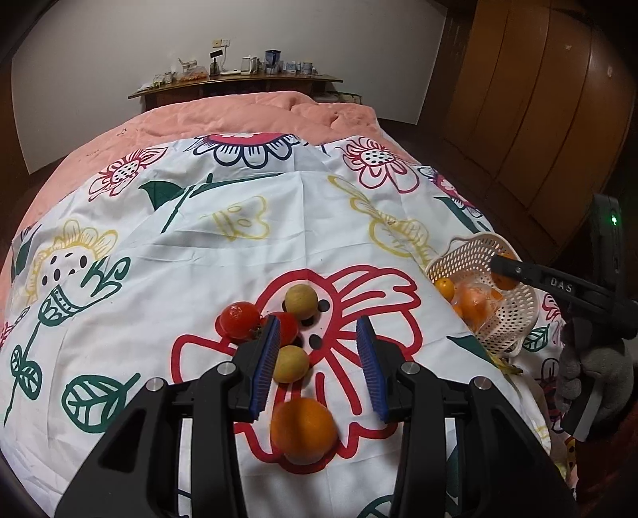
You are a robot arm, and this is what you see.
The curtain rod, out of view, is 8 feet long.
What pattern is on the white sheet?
It has outlined flowers and leaves in red, green, yellow and blue.
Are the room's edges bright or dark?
The edges of the room are mostly dark, especially on the right.
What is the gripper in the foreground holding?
Nothing, it's open
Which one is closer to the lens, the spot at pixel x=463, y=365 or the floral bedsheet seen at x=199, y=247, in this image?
The spot at pixel x=463, y=365
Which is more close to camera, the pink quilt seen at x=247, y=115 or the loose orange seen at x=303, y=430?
The loose orange
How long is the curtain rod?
The curtain rod is 8 feet long.
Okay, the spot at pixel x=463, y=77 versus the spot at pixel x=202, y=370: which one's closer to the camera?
The spot at pixel x=202, y=370
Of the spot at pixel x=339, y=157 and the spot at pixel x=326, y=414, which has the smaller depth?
The spot at pixel x=326, y=414
